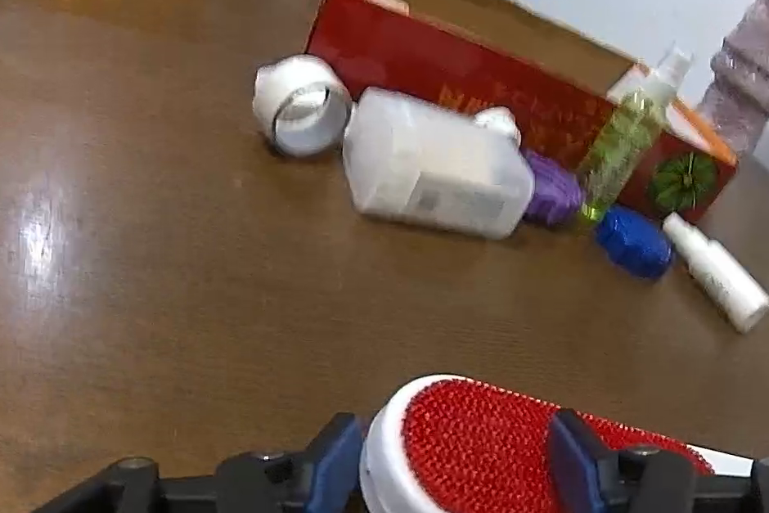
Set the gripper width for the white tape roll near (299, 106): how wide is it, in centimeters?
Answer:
Just about 4.6 cm.
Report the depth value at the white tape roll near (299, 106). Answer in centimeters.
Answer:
29.3 cm, roughly.
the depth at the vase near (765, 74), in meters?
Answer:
Close to 0.708 m.
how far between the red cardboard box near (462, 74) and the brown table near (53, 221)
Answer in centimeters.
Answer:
Around 25.7 cm.
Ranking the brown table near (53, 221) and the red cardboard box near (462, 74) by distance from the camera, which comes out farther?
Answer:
Probably the red cardboard box.
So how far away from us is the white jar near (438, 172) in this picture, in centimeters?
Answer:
Somewhere near 28.0 cm.
